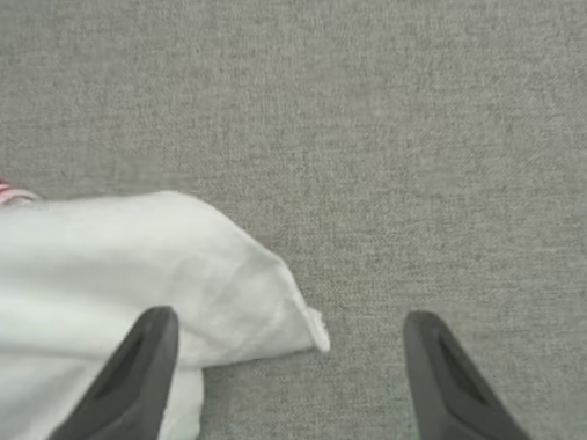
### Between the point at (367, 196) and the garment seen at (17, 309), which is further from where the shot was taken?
the point at (367, 196)

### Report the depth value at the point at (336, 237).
~16.5 cm

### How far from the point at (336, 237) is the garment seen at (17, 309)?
~8.7 cm

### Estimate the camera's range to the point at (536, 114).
~17.9 cm

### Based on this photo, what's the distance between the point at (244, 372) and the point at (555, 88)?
~12.8 cm

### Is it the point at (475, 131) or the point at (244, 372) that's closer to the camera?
the point at (244, 372)

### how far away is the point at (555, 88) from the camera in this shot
~18.2 cm

